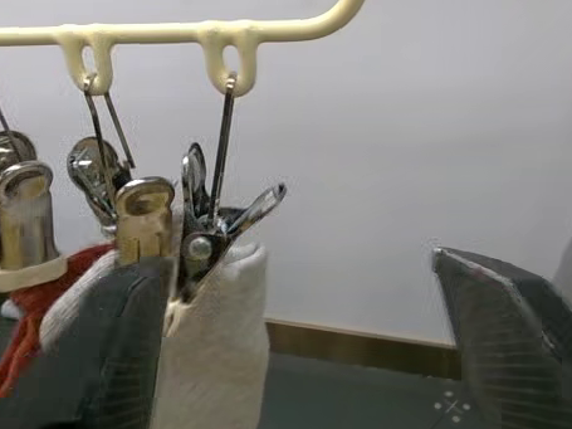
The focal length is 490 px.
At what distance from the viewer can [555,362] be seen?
0.069m

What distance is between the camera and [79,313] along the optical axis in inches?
3.00

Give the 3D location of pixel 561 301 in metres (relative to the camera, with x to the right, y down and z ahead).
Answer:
(0.043, 0.014, 0.079)

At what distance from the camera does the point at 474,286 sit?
9.2 centimetres

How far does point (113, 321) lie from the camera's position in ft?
0.235

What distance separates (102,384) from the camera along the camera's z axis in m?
0.062

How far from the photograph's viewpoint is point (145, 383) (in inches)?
3.07

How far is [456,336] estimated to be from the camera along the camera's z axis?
3.99 inches

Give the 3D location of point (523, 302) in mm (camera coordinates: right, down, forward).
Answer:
(37, 14, 78)

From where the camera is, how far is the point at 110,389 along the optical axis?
0.064m

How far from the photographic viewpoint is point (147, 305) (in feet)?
0.269

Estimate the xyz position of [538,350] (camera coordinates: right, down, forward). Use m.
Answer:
(0.036, 0.020, 0.072)
